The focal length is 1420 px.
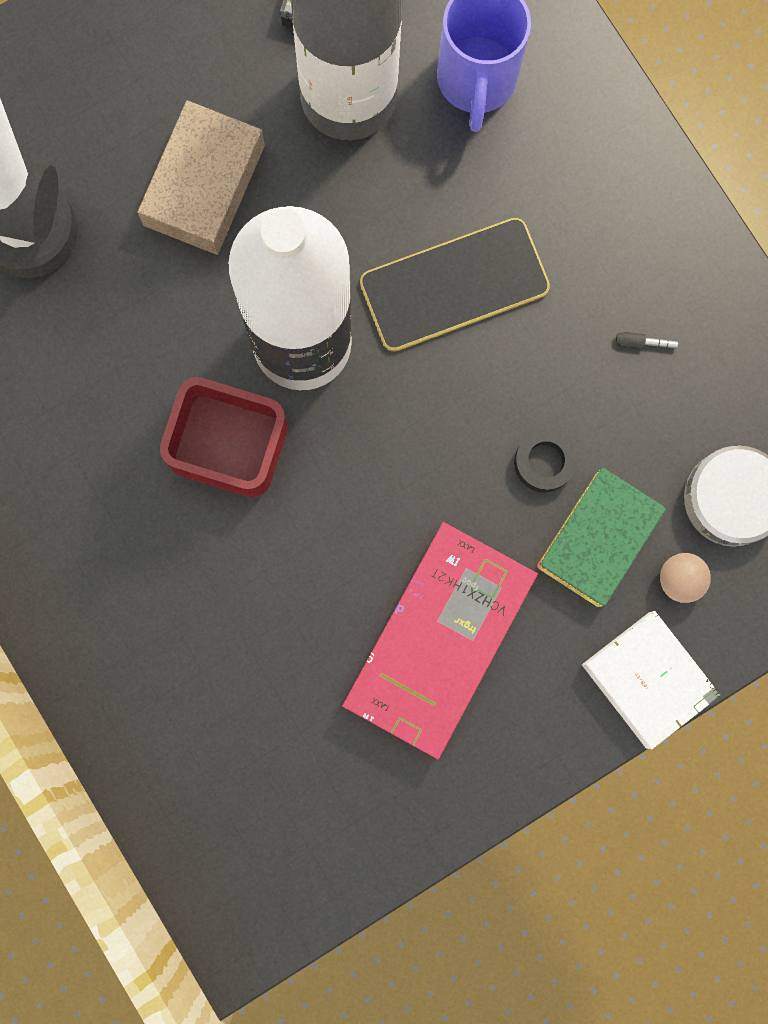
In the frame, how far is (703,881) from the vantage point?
6.847 feet

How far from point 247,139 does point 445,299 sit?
0.732 ft

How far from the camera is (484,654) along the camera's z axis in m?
1.202

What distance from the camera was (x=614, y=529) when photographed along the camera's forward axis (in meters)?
1.225

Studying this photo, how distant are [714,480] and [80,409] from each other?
21.92 inches

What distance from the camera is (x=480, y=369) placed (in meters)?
1.269

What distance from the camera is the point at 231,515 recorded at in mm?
1249

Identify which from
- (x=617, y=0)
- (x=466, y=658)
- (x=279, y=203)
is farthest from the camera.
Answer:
(x=617, y=0)

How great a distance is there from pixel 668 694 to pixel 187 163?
620mm

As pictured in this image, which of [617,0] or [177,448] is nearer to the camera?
[177,448]

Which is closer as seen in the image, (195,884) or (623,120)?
(195,884)

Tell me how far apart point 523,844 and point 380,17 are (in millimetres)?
1346

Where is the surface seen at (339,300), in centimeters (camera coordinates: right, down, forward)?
(-3.3, -15.5, 104.5)

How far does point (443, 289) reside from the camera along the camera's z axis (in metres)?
1.269

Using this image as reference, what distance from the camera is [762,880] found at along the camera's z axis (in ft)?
6.852

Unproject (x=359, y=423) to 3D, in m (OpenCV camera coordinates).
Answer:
(-0.022, -0.078, 1.261)

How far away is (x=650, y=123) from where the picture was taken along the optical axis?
1.300m
